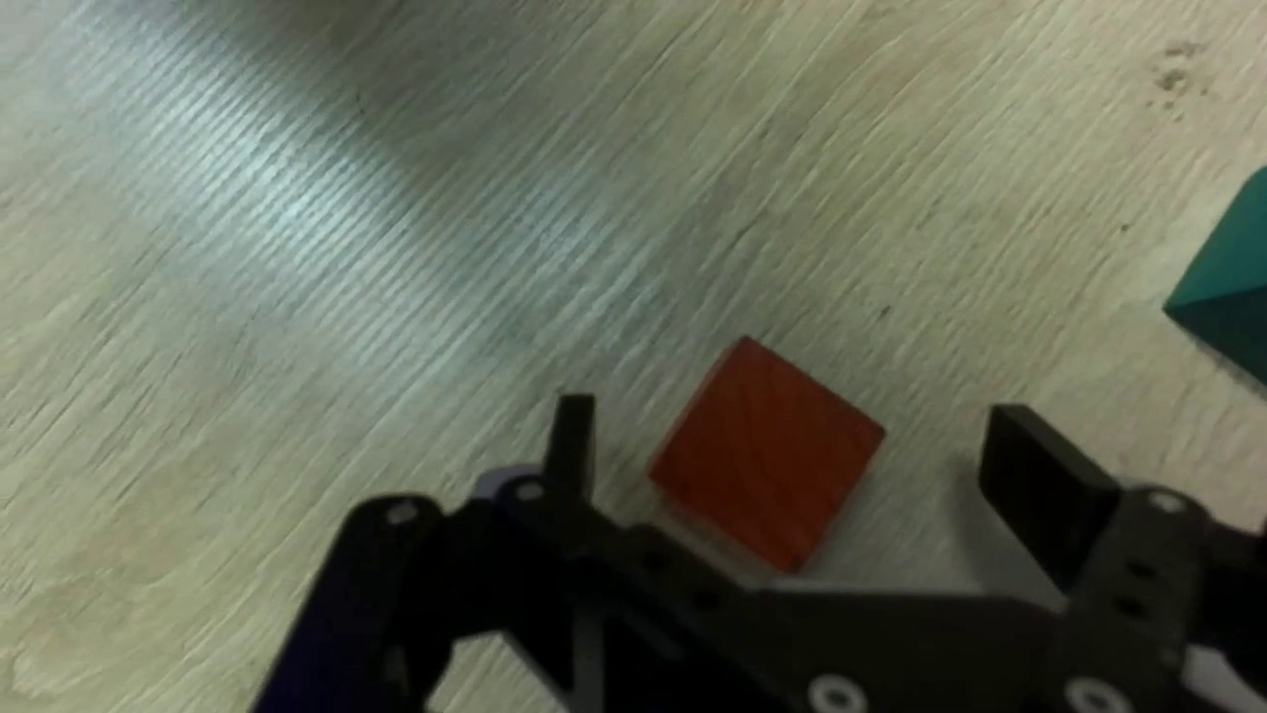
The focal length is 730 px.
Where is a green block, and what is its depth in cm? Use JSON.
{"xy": [1231, 271], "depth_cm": 18.7}
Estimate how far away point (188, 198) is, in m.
0.204
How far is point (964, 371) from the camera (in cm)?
20.1
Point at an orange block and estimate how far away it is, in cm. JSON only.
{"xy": [767, 457], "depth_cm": 17.4}
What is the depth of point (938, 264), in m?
0.205
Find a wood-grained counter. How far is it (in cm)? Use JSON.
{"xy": [288, 214], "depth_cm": 20.4}
